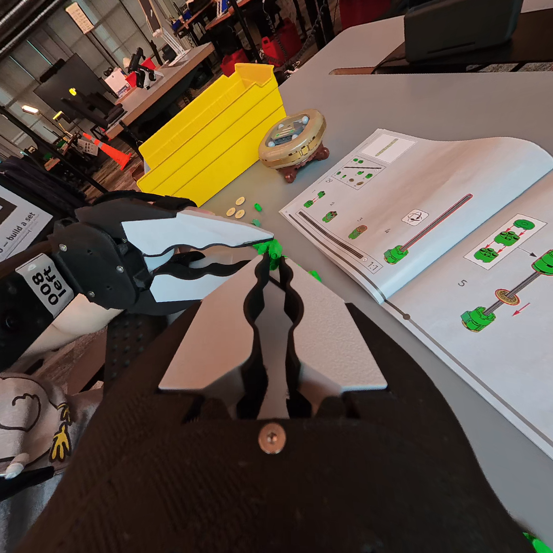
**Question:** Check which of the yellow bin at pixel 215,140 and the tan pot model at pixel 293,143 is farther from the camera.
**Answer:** The farther one is the yellow bin.

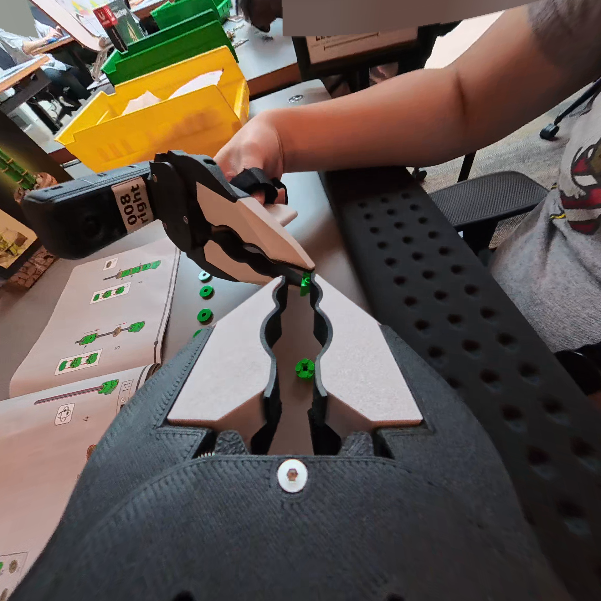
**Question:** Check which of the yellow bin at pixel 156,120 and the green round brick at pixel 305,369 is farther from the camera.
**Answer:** The farther one is the yellow bin.

